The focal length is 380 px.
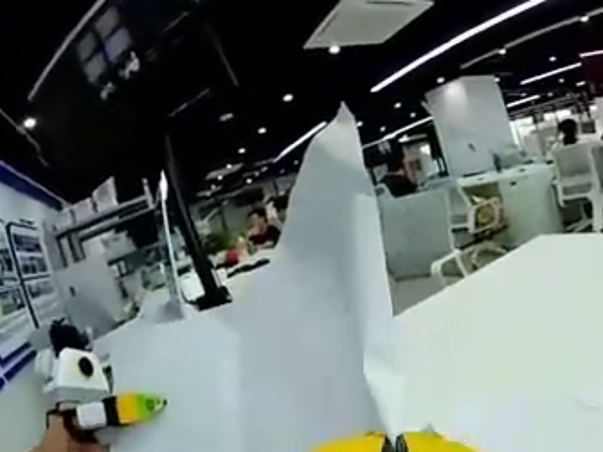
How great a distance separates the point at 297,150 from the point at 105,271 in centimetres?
324.8

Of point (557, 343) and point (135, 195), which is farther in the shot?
point (135, 195)

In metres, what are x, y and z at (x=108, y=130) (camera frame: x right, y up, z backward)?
(-0.456, 0.224, -0.781)

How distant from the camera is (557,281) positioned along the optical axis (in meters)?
0.575

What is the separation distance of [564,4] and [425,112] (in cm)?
291.1

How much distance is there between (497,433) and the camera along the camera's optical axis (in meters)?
0.291

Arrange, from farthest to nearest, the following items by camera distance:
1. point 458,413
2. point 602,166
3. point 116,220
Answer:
point 116,220
point 602,166
point 458,413

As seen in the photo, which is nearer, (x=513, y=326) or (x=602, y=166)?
(x=513, y=326)

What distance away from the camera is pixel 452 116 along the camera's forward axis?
18.354 feet

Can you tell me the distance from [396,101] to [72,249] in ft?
17.663

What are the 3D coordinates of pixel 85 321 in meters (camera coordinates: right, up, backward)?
(-2.498, -0.958, -3.686)

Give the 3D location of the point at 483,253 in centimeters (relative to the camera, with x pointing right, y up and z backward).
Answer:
(176.4, -24.8, -339.3)

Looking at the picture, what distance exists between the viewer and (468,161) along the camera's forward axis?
17.549 ft

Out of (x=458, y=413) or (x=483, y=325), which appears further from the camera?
(x=483, y=325)

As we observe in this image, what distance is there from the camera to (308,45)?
131.41 inches

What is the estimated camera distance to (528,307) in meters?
0.531

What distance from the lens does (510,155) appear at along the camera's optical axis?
13.348 ft

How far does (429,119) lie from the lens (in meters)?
5.862

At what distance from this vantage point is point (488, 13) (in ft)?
11.381

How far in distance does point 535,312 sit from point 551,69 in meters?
6.483

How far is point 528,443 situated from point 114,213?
513.3 cm

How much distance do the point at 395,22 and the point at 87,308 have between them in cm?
435.4

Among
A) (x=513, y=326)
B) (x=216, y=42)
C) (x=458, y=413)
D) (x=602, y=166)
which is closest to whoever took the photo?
(x=458, y=413)
